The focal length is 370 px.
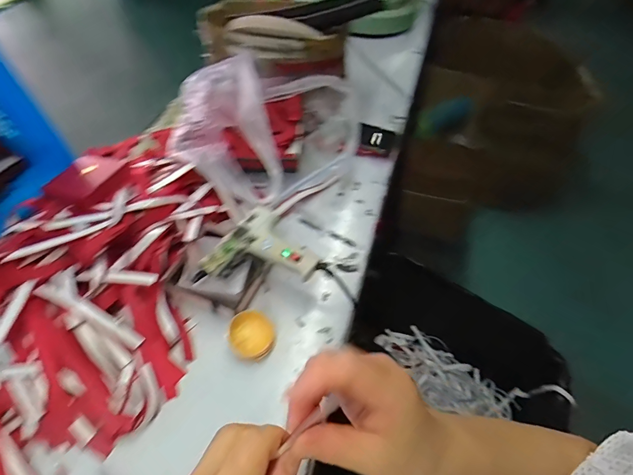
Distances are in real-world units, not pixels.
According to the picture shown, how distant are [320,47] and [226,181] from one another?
10.89 inches

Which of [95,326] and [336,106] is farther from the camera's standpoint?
[336,106]

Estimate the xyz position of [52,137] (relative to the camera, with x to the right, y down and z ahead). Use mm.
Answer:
(-384, -145, 539)

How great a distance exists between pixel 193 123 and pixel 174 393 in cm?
34.0

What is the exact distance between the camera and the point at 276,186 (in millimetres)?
474

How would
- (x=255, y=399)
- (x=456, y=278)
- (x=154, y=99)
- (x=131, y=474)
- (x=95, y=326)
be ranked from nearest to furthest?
1. (x=131, y=474)
2. (x=95, y=326)
3. (x=255, y=399)
4. (x=154, y=99)
5. (x=456, y=278)

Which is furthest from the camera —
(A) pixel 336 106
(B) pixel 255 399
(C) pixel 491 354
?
(C) pixel 491 354

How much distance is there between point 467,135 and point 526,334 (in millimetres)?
590

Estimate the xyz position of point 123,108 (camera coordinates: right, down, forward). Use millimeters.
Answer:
(-404, -270, 776)

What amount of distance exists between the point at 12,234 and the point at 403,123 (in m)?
0.635

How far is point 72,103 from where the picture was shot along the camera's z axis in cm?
78.1

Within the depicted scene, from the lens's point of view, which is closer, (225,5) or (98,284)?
(98,284)

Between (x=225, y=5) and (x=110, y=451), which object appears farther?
(x=225, y=5)

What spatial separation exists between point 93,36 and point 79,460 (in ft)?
3.499

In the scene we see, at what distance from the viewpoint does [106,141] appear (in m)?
0.768

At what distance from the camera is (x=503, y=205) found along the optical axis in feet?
4.605

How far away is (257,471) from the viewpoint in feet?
0.609

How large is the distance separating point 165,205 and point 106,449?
0.291 m

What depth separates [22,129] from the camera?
526 mm

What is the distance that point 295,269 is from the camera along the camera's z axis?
0.445 metres

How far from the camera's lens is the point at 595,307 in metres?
1.195

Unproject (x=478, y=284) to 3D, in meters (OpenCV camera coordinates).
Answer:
(0.540, 0.156, 1.236)

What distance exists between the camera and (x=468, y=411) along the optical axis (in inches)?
31.30
